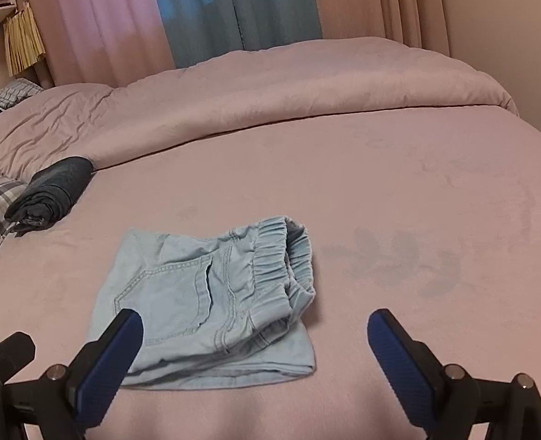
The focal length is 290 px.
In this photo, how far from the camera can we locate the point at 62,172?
0.56 metres

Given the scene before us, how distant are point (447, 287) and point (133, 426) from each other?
324 mm

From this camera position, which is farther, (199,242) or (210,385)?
(199,242)

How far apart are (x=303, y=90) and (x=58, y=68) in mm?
1528

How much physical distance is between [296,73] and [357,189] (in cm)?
48.4

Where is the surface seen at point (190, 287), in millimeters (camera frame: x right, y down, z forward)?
(-80, 68, 276)

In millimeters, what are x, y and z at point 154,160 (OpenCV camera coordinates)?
(-279, -146, 642)

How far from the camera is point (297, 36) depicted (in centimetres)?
115.9

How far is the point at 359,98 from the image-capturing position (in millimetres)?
600

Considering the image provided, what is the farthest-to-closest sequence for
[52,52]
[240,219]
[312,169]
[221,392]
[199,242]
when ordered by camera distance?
[52,52]
[312,169]
[240,219]
[199,242]
[221,392]

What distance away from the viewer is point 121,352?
85 mm

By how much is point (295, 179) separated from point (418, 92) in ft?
1.40

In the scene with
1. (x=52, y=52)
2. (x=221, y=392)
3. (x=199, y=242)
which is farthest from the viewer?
(x=52, y=52)

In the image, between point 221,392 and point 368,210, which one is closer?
point 221,392

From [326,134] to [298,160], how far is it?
112 millimetres

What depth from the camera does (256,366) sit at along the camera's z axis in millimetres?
206

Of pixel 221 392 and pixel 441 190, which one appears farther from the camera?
pixel 441 190

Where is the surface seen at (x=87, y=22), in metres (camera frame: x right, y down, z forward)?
(-0.973, -1.100, 1.040)

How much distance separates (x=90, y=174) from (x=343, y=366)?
0.75 meters

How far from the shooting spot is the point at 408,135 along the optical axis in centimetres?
49.0

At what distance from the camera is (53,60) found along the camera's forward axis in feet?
3.64

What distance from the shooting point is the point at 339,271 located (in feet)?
0.94

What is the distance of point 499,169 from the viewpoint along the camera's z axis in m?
0.36
